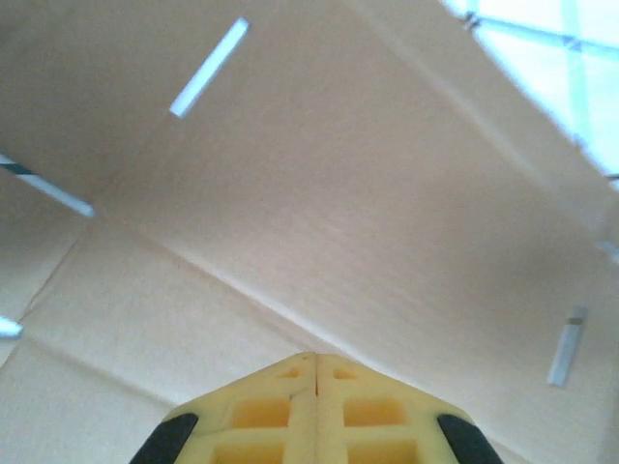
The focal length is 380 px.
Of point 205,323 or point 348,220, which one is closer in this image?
point 205,323

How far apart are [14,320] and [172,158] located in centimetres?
8.3

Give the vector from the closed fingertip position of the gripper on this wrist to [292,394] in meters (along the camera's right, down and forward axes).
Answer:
(-0.004, -0.004, -0.023)

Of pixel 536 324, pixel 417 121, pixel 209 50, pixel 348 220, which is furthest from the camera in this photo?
pixel 536 324

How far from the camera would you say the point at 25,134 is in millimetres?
140

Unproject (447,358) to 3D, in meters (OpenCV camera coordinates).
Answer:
(0.078, 0.069, 0.212)

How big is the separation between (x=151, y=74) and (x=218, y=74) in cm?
2.8

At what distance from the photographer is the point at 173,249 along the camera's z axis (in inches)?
6.22

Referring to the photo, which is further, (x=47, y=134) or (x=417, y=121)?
(x=417, y=121)

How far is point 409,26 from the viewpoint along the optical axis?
21.7cm

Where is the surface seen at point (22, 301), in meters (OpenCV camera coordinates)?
(-0.102, 0.024, 0.136)

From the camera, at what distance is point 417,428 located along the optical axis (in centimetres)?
6.0

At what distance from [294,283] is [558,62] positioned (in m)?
0.25

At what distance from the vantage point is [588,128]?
11.04 inches

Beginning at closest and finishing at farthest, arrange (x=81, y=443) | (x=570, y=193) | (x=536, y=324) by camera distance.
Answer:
(x=81, y=443) < (x=536, y=324) < (x=570, y=193)

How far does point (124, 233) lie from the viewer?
0.15 metres

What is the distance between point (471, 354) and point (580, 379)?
10.3cm

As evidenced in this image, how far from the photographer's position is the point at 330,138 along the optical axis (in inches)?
7.54

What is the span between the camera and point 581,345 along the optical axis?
0.26m

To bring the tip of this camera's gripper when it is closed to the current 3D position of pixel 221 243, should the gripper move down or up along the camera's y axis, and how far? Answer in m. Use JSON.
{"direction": "up", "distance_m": 0.030}

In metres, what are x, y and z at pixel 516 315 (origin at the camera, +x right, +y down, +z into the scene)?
(0.130, 0.051, 0.236)

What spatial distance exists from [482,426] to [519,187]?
0.488 feet

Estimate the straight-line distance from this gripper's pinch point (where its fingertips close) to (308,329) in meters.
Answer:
0.09

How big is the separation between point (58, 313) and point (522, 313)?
24.9cm

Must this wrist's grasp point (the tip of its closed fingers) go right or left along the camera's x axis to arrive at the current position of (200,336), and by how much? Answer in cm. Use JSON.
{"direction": "left", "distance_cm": 4.6}

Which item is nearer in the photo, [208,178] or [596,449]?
[208,178]

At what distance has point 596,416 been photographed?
0.26 m
